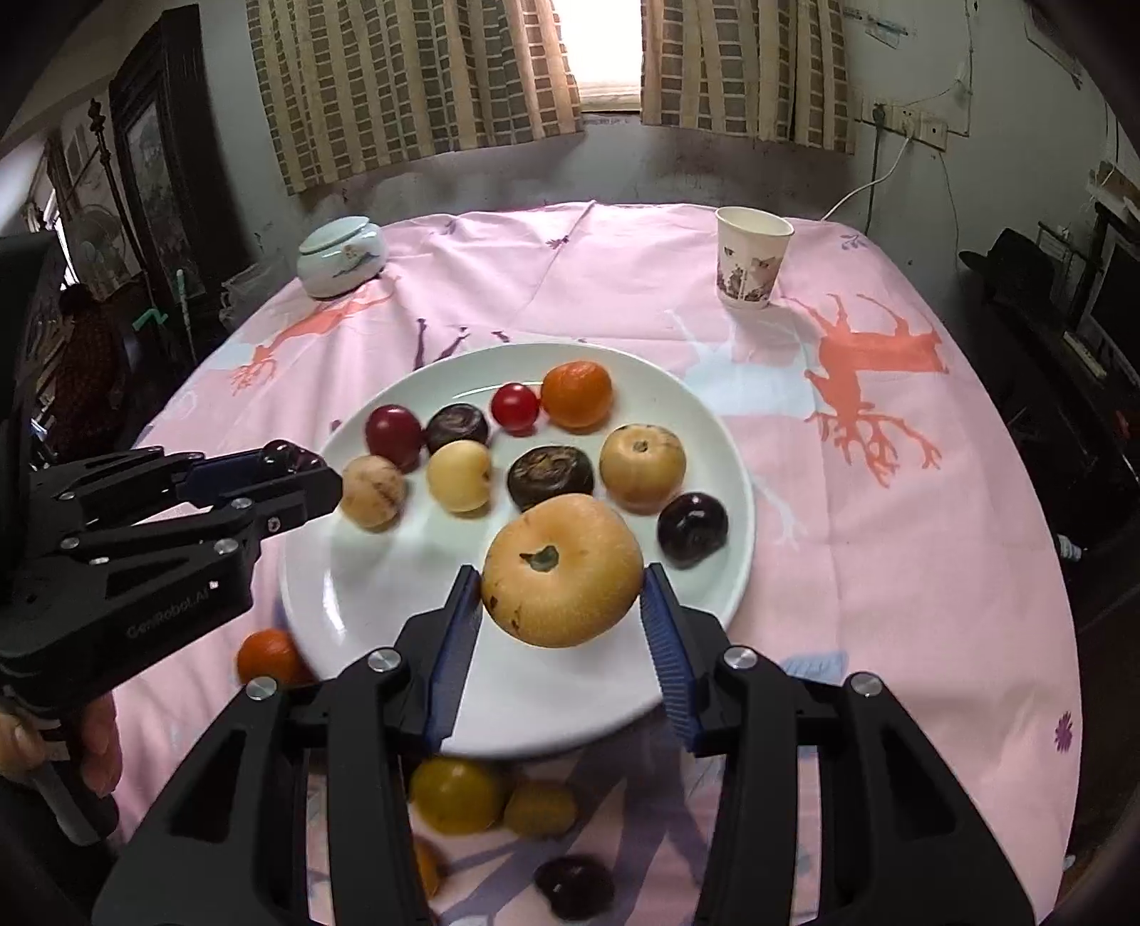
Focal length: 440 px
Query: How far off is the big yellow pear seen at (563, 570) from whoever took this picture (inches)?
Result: Roughly 4.4 in.
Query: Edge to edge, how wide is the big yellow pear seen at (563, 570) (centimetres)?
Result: 4.4 cm wide.
